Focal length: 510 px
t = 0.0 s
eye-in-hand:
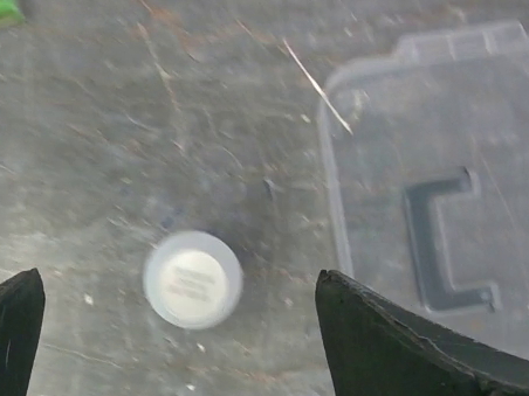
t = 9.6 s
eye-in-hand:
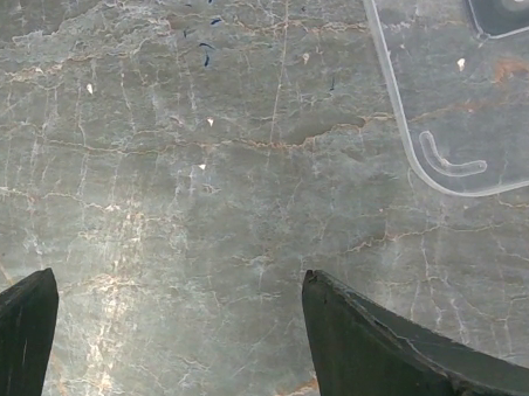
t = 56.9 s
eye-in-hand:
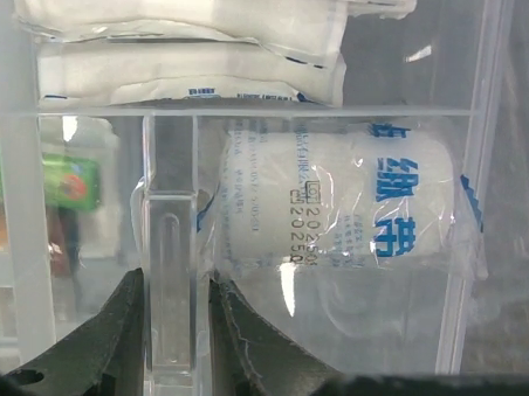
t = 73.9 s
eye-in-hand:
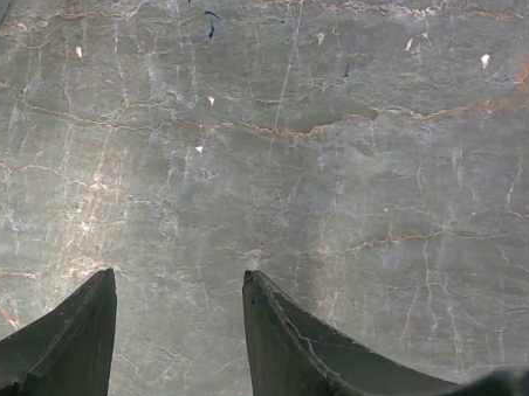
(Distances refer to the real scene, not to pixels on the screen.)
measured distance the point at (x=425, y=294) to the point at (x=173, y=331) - 0.120 meters
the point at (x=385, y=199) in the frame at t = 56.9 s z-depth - 0.130 meters
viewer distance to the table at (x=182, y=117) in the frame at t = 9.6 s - 0.270 meters
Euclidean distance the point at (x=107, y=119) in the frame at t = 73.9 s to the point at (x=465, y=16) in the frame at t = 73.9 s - 0.172 meters
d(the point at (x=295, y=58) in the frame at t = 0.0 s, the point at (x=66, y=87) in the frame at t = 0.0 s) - 0.141 meters
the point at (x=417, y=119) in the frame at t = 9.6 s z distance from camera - 0.260 meters
